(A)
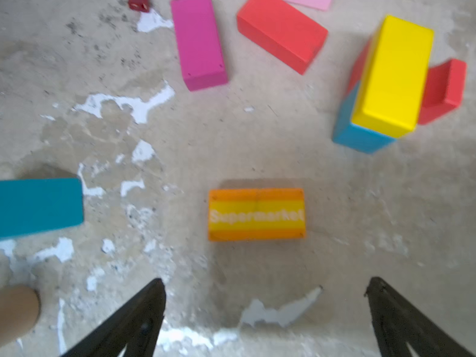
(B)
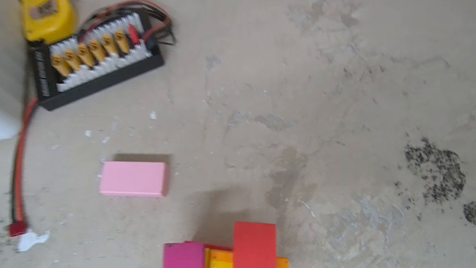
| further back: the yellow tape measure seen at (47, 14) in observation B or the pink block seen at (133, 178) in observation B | the yellow tape measure |
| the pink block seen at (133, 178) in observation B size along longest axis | 66 mm |
